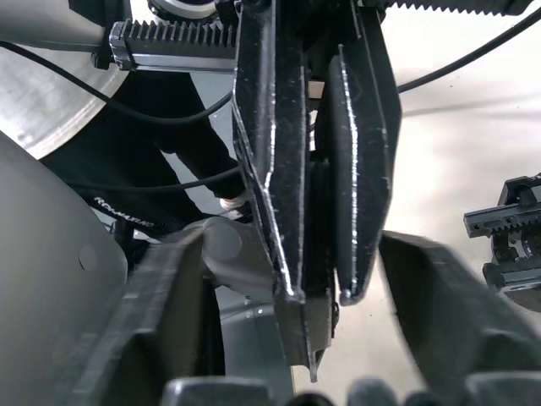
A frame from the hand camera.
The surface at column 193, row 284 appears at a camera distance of 3.0 inches.
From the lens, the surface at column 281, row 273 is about 2.5 inches away.
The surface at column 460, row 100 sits 9.7 inches from the camera.
